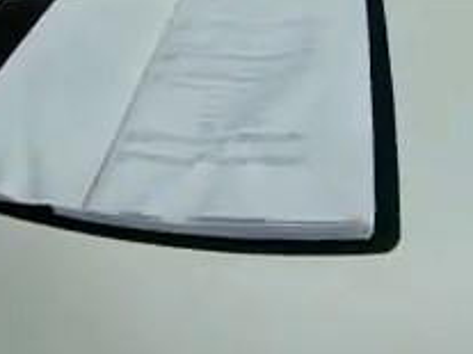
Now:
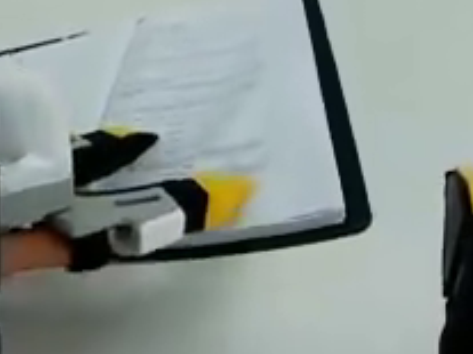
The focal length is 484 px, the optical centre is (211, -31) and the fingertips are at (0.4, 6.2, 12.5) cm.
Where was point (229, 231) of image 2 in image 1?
[254, 228]
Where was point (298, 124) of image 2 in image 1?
[342, 119]
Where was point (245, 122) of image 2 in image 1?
[289, 108]
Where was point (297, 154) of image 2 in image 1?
[336, 154]
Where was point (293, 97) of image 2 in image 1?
[342, 87]
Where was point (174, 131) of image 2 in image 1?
[213, 106]
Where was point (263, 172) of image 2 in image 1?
[299, 168]
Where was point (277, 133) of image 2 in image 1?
[320, 126]
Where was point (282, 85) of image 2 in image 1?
[332, 72]
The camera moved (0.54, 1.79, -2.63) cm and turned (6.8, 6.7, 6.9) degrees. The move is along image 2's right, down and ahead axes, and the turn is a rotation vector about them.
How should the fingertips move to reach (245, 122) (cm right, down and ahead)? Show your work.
Same point in image 1: (289, 108)
Lens distortion: small
Corrected for the turn = (289, 108) rotated by (-6.8, -6.7, -6.9) degrees = (254, 163)
Shift in y = 163 - 122 = 41 px
Pixels from centre = 163 - (-31) = 194 px
Depth = (focal length * move down - pixels from centre * move ahead) / shift = (484 * 1.79 - 194 * (-2.63)) / 41 = (866.36 - (-510.22)) / 41 = 1376.58 / 41 = 33.6 cm
Right of the camera: about 2.5 cm
Down from the camera: about 11.0 cm
From the fingertips = (right, down, depth) - fingertips = (2.5, 11.0, 33.6) - (0.4, 6.2, 12.5) = (2.1, 4.8, 21.1) cm
Would closing now pinch that exact spot? no
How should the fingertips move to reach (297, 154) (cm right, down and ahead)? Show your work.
Same point in image 1: (336, 154)
Lens distortion: noticeable, but triangulation still works here
Corrected for the turn = (336, 154) rotated by (-6.8, -6.7, -6.9) degrees = (307, 203)
Shift in y = 203 - 154 = 49 px
Pixels from centre = 203 - (-31) = 234 px
Depth = (focal length * move down - pixels from centre * move ahead) / shift = (484 * 1.79 - 234 * (-2.63)) / 49 = (866.36 - (-615.42)) / 49 = 1481.78 / 49 = 30.2 cm
Right of the camera: about 5.8 cm
Down from the camera: about 12.3 cm
From the fingertips = (right, down, depth) - fingertips = (5.8, 12.3, 30.2) - (0.4, 6.2, 12.5) = (5.4, 6.1, 17.7) cm
Would closing now pinch that exact spot? no
